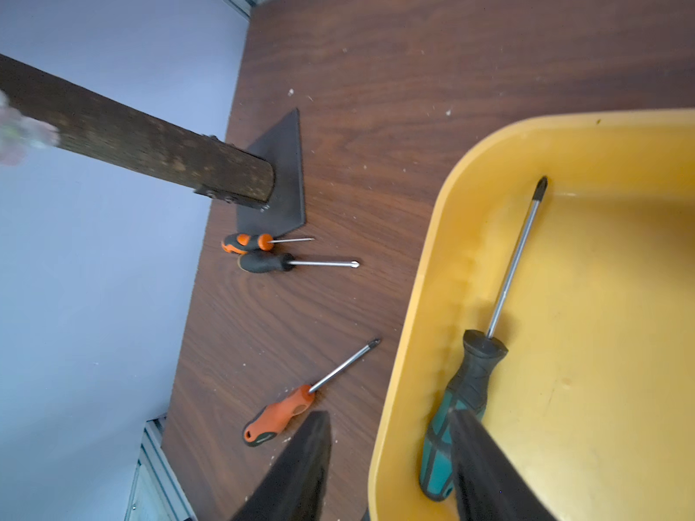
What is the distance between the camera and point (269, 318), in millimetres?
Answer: 373mm from the camera.
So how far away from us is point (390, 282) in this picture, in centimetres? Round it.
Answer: Close to 26cm.
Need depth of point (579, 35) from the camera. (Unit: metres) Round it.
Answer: Somewhere near 0.18m.
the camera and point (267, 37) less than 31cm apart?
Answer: no
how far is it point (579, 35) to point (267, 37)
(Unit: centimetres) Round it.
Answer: Approximately 42cm.
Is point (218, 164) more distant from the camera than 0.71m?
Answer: no
